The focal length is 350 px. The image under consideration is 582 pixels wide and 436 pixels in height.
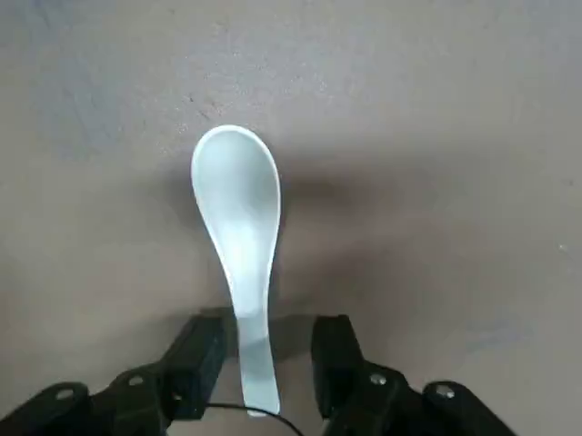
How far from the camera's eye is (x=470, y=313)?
6.85 inches

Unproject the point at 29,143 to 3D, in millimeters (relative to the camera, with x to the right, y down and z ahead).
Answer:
(-116, -35, 153)

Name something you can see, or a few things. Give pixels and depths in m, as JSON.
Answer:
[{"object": "spoon", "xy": [237, 244], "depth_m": 0.157}]

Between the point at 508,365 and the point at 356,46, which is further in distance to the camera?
the point at 508,365

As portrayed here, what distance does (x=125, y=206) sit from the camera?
15.9 cm

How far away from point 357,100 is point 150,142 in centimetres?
9.2

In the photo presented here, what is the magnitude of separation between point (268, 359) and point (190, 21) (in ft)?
0.51

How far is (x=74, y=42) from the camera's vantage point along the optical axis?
14.4 centimetres

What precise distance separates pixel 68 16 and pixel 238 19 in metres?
0.07

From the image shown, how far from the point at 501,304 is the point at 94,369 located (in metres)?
0.21

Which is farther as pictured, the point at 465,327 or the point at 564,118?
the point at 465,327

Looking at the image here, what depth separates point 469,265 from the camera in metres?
0.17

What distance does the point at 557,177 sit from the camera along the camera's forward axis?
0.523 ft

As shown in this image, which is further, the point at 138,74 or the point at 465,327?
the point at 465,327

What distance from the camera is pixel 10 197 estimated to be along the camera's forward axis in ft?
0.52

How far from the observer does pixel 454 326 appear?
17.5 centimetres

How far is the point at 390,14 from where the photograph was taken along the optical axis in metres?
0.14

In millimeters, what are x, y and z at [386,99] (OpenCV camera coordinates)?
(40, -53, 151)
